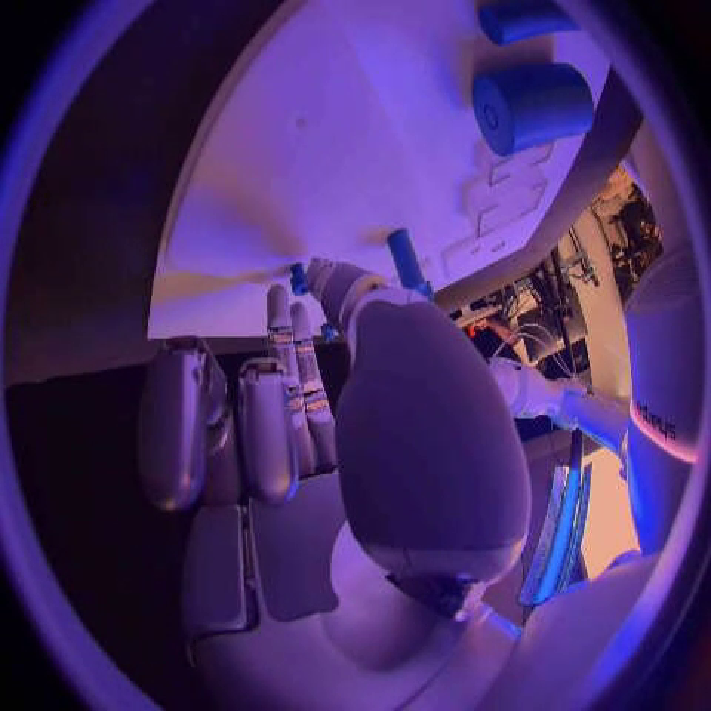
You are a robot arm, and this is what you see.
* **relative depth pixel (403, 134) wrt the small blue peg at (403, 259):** -5.0 centimetres.
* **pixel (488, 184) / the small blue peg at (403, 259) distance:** 8.0 centimetres.
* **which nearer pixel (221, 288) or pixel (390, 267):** Pixel (221, 288).
